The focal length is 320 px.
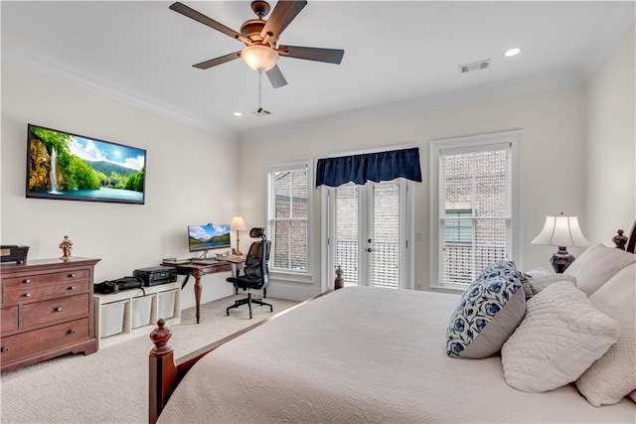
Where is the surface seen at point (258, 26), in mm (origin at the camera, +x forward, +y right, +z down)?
(2199, -408, -1282)

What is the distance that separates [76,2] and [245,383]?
9.32 ft

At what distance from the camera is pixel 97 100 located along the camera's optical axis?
3609 mm

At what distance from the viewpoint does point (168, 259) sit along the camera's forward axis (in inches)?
168

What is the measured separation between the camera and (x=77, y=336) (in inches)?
116

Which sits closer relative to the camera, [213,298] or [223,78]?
[223,78]

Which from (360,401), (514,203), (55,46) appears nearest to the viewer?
(360,401)

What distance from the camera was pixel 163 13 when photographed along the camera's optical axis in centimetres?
242

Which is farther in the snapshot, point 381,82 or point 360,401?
point 381,82

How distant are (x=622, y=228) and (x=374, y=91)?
273cm

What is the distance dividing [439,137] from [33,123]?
4401 mm

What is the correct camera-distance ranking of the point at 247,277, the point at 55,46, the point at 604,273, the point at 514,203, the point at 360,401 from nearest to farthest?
the point at 360,401 < the point at 604,273 < the point at 55,46 < the point at 514,203 < the point at 247,277

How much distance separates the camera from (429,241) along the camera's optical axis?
4043 millimetres

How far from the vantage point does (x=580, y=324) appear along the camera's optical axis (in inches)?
42.6

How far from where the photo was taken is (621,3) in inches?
89.6

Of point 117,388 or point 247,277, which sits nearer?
point 117,388

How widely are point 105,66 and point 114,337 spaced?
2765 mm

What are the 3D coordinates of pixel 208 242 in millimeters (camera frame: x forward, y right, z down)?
(4652, -1602, 450)

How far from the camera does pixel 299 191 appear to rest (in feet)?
16.8

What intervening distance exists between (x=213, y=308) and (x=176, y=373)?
11.2 ft

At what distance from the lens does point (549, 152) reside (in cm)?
347

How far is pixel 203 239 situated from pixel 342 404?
154 inches

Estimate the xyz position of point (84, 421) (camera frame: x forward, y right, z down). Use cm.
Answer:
(201, -147, 132)
